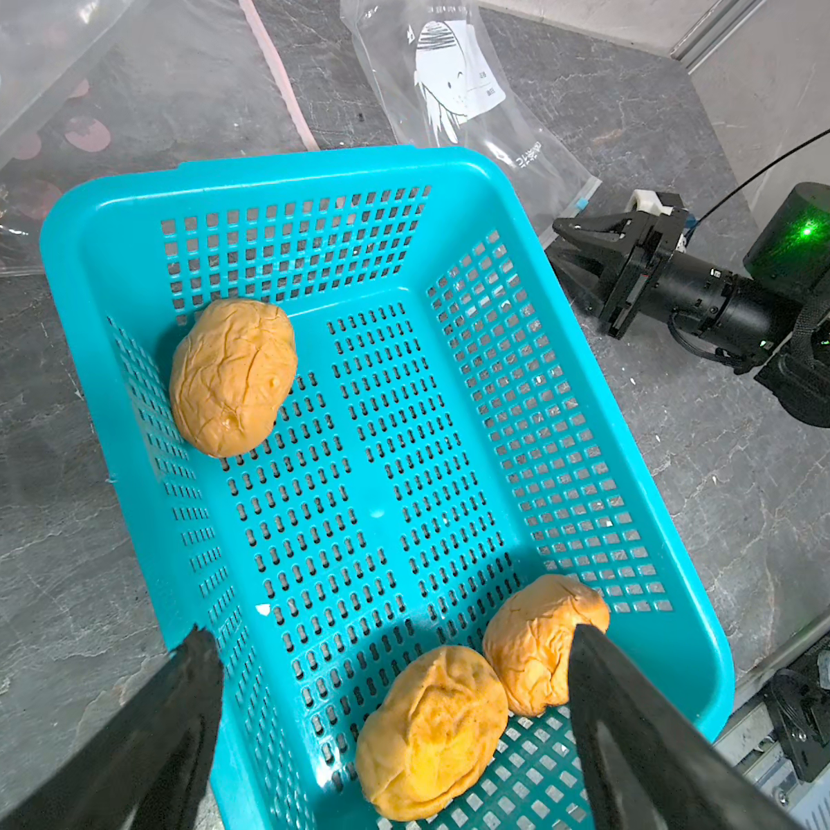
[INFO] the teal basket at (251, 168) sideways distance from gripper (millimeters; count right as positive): -73
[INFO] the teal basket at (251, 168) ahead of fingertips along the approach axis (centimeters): 19.6
